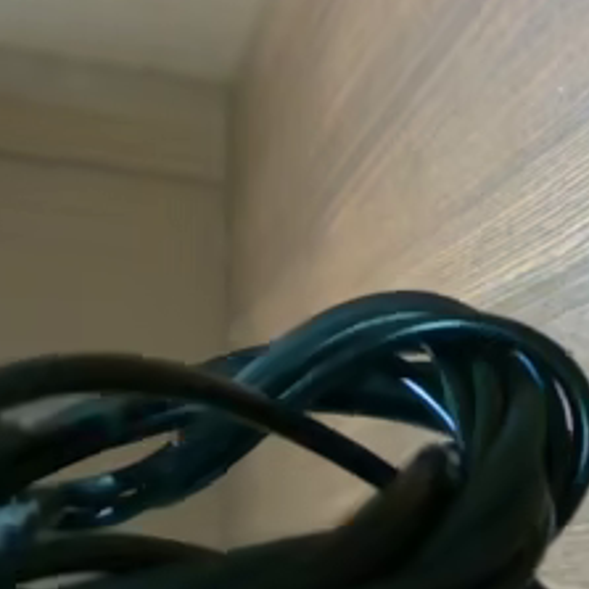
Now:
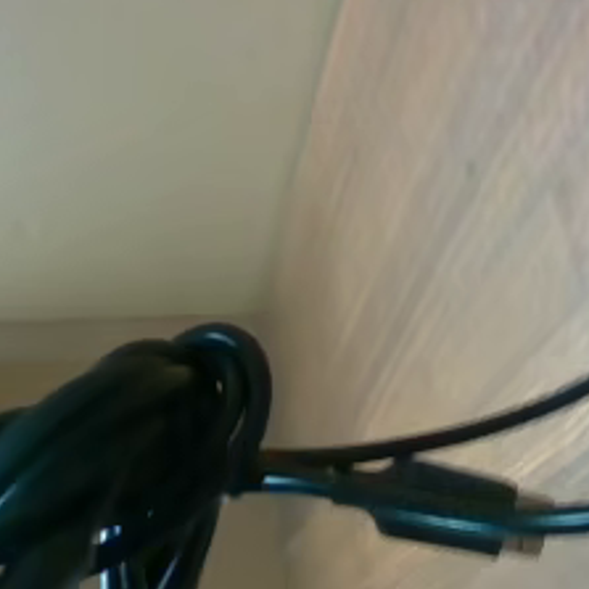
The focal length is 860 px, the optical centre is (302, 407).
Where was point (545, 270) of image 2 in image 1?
[584, 55]
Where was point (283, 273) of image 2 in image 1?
[272, 36]
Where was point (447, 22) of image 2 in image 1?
out of view
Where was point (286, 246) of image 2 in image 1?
[280, 6]
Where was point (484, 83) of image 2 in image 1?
out of view
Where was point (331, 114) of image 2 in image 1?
out of view
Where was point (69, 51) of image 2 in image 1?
out of view
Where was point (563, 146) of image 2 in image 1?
out of view
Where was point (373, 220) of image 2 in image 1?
out of view
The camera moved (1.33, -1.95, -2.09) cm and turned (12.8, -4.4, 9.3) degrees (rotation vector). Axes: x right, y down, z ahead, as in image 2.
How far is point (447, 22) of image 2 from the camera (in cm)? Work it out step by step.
Match in image 1: out of view, so can't triangulate
Depth ≈ 43.5 cm
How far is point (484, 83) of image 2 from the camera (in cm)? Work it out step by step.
Match in image 1: out of view, so can't triangulate
Depth ≈ 39.9 cm
